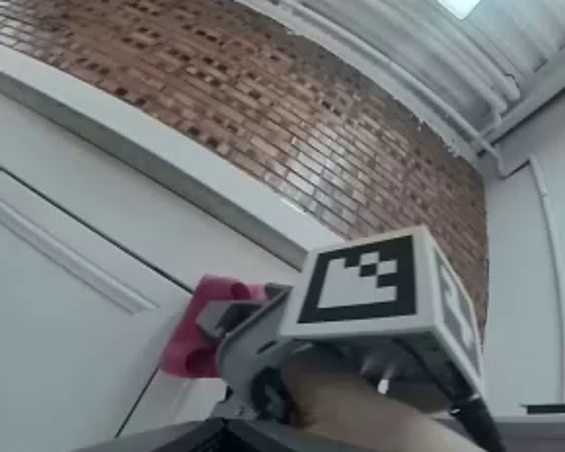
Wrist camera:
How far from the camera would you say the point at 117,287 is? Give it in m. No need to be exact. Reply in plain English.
The depth is 0.26 meters.
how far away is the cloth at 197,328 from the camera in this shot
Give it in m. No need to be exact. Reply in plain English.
Looks like 0.22 meters.
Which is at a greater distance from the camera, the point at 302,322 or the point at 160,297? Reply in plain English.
Looks like the point at 160,297.
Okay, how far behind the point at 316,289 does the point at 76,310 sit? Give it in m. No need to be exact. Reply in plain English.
I'd say 0.09 meters.
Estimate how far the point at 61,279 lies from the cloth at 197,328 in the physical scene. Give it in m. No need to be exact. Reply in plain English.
Looks like 0.16 meters.
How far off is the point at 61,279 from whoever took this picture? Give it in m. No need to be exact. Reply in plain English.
It's roughly 0.24 meters from the lens.
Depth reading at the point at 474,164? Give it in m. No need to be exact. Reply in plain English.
It's about 2.02 meters away.
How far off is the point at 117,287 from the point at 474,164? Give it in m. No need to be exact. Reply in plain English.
2.40 meters or so.
